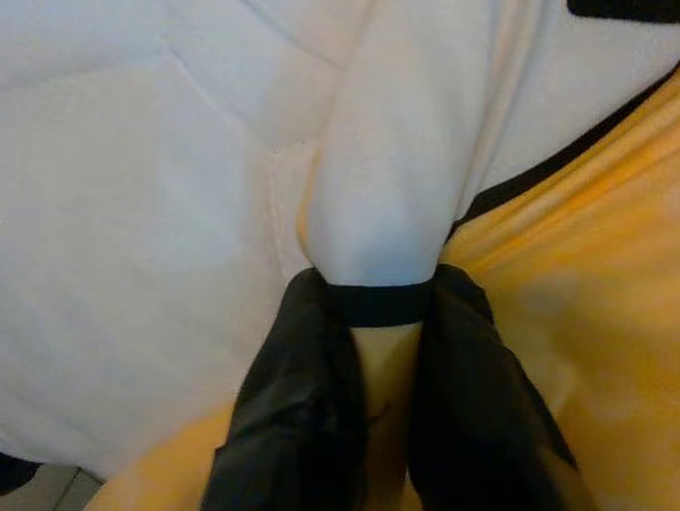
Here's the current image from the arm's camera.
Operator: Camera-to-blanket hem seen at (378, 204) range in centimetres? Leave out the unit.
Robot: 7
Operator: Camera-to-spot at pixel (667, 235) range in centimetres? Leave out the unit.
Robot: 8
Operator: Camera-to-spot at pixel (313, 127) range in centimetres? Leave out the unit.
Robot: 9
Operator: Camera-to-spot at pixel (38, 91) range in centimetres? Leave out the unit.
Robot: 10
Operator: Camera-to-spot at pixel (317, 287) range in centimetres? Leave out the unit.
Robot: 7
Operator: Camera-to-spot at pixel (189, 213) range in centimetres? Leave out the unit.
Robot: 10
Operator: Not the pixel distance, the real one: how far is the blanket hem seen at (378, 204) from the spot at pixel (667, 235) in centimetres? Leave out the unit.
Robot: 5
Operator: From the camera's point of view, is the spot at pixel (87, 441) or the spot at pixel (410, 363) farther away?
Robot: spot at pixel (87, 441)
